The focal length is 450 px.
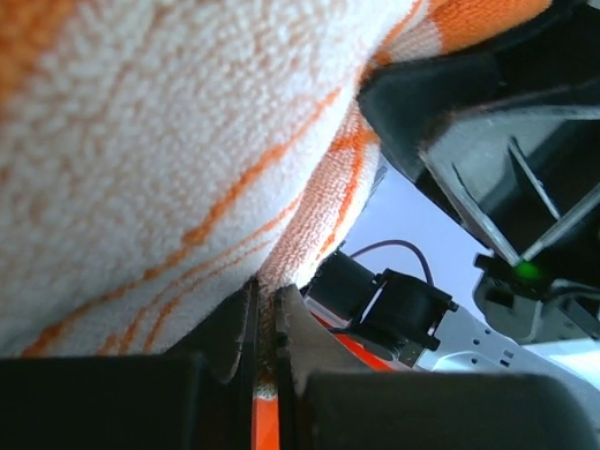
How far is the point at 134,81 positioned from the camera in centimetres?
6.4

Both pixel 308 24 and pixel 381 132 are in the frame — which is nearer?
pixel 308 24

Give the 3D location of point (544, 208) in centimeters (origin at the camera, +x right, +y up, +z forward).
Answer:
(9.2, 0.6, 17.5)

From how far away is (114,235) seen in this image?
0.245 ft

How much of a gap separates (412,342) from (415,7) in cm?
37.0

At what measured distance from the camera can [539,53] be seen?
0.19 m

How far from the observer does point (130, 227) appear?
0.253 feet

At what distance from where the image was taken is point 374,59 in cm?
13.9

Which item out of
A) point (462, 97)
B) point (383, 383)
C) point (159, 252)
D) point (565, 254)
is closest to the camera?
point (383, 383)

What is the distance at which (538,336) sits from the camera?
310 millimetres

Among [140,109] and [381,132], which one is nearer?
[140,109]

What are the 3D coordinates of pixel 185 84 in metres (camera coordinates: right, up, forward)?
(-0.019, 0.023, 0.072)

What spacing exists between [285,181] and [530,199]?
11.2 centimetres

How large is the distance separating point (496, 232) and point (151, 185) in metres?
0.14

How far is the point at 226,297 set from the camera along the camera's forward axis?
113 mm

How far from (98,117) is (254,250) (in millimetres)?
67

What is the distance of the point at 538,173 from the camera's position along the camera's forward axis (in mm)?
176

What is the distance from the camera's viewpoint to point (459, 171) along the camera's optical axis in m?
0.14

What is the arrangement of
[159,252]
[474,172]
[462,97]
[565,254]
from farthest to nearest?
[565,254], [462,97], [474,172], [159,252]

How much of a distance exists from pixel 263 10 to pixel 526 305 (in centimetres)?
27.0

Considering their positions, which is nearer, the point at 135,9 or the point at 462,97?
the point at 135,9

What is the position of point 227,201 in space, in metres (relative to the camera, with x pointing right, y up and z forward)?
(-0.015, 0.005, 0.095)

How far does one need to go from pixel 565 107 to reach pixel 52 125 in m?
0.15
